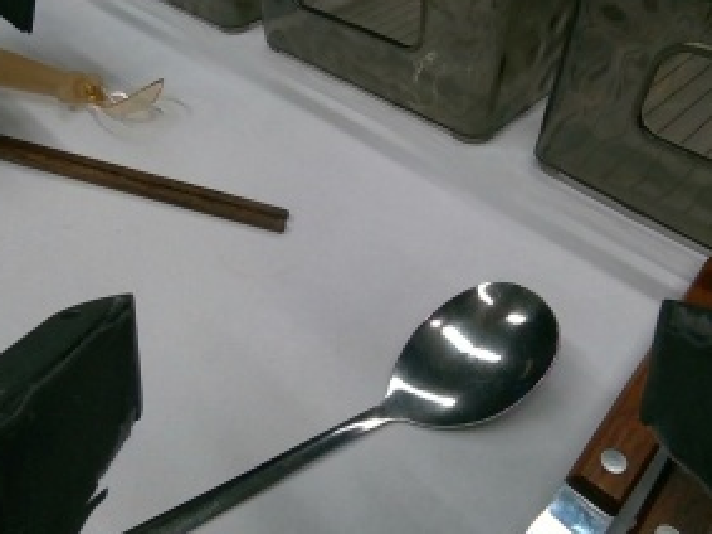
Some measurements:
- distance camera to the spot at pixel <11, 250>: 0.204 meters
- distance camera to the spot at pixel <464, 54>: 0.214 meters
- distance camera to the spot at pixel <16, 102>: 0.279 meters
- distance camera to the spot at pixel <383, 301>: 0.181 meters
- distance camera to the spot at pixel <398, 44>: 0.235 meters
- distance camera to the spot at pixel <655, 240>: 0.196 meters
